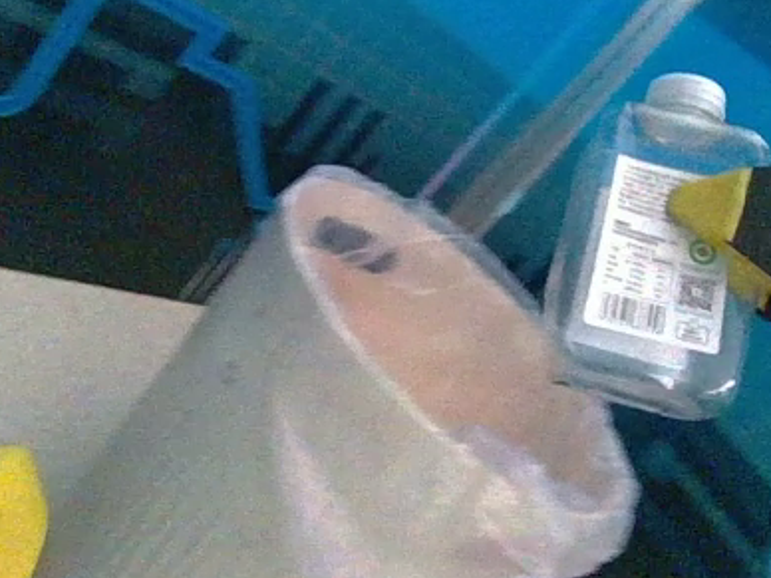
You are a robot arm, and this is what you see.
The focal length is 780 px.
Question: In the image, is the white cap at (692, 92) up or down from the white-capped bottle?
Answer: up

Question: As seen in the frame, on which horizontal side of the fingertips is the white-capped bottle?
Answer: right

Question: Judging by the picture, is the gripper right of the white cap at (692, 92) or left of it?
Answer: left

